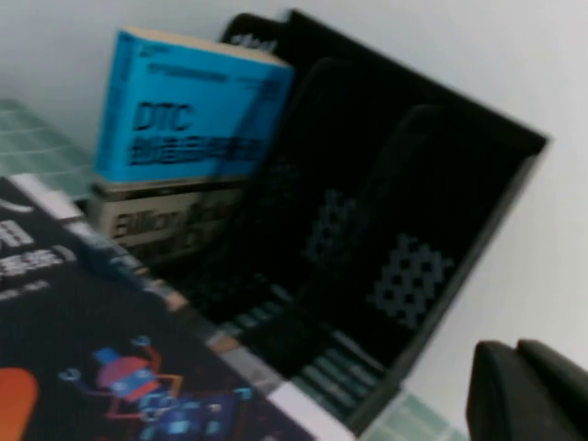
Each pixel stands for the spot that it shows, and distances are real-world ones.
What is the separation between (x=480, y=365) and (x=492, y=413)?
14 millimetres

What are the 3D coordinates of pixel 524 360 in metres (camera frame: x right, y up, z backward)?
(0.043, -0.024, -0.102)

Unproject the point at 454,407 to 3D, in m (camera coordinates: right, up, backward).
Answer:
(0.170, -0.184, -0.569)

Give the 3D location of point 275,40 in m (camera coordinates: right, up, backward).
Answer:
(-0.012, 0.191, -0.571)

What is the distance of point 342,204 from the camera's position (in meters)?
0.579

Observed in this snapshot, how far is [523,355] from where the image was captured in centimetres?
10.5

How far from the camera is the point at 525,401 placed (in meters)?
0.087

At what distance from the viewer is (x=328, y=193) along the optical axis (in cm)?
58.4

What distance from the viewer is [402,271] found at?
54.5 cm

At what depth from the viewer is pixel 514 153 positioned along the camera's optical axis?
18.90 inches

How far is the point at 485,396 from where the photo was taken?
0.101m

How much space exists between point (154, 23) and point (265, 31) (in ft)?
0.494

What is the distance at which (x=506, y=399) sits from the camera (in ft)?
0.290

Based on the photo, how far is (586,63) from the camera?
469mm
